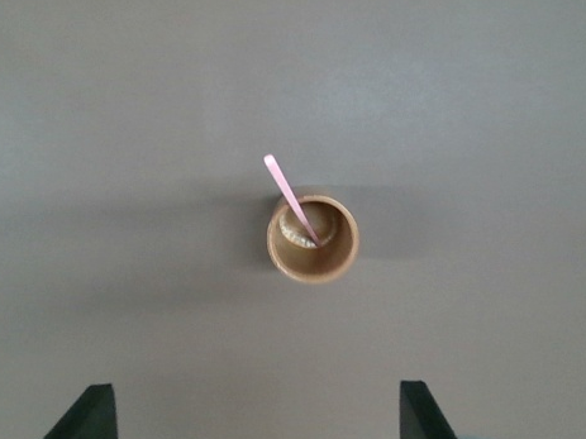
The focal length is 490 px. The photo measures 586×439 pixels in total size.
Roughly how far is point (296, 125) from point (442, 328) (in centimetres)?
29.6

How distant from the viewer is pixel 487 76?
0.540 m

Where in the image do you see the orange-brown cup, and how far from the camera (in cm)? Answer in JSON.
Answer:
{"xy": [313, 241], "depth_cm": 55.3}

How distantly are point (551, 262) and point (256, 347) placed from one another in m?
0.363

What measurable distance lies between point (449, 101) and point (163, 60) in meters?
0.322

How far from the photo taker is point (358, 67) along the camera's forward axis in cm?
54.0

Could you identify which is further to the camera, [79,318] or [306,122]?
[79,318]

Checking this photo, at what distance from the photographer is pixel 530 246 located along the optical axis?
0.570m

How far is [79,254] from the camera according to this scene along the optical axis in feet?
1.894

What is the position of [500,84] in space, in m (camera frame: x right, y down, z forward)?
(0.231, -0.151, 0.541)

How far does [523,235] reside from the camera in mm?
568

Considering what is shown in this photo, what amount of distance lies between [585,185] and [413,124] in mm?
211

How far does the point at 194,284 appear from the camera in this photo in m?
0.582

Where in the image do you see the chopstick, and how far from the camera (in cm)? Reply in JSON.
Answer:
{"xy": [290, 200], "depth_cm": 43.8}

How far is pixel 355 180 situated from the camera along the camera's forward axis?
1.840 feet

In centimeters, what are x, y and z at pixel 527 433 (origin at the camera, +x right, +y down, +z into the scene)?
(29.1, 26.6, 60.8)

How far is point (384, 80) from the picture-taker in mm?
542
